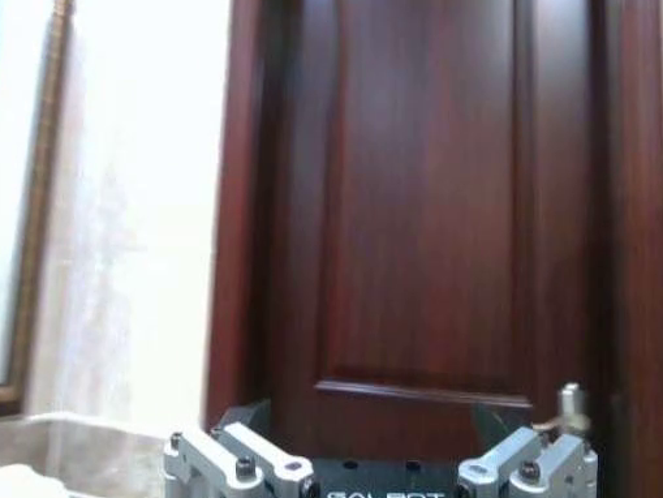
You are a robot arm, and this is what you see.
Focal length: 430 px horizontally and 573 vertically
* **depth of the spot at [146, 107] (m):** 0.985
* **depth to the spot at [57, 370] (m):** 0.938
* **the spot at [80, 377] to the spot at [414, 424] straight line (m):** 0.708
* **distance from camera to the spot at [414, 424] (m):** 0.804
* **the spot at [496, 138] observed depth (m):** 0.844
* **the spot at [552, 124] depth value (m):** 0.814
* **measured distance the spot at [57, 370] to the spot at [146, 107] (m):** 0.472
